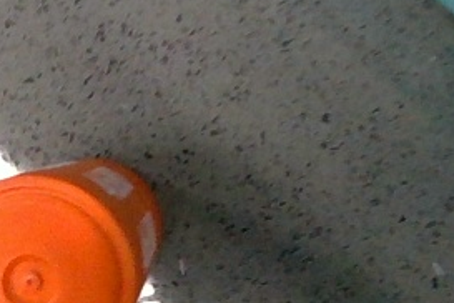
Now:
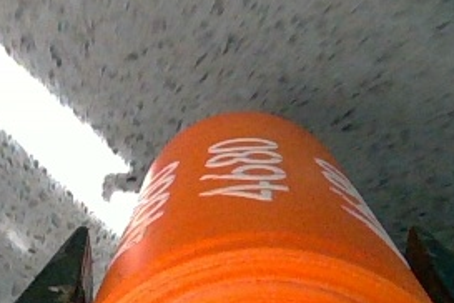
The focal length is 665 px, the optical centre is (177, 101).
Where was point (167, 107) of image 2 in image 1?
[60, 122]
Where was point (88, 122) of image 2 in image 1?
out of view
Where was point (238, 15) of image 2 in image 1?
[118, 41]
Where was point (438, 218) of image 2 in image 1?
[296, 206]
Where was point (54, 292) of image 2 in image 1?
on the gripper
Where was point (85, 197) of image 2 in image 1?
out of view
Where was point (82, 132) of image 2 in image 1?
out of view
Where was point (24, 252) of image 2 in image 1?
out of view
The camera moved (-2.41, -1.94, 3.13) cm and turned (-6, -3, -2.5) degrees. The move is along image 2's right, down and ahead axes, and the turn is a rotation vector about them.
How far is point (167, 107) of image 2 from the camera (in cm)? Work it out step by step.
In image 1: (60, 122)
Lens distortion: small
With the camera's turn undone = (60, 122) rotated by (6, 3, 2.5) degrees = (96, 48)
Shift in x = 96 - 167 = -71 px
Pixels from centre = 96 - 177 = -81 px
Depth = (focal length * move right - pixels from centre * move ahead) / shift = (665 * (-2.41) - (-81) * 3.13) / (-71) = (-1602.65 - (-253.53)) / (-71) = -1349.12 / (-71) = 19.0 cm
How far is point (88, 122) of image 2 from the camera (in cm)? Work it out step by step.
In image 1: out of view, so can't triangulate
Estimated depth ~ 19.3 cm
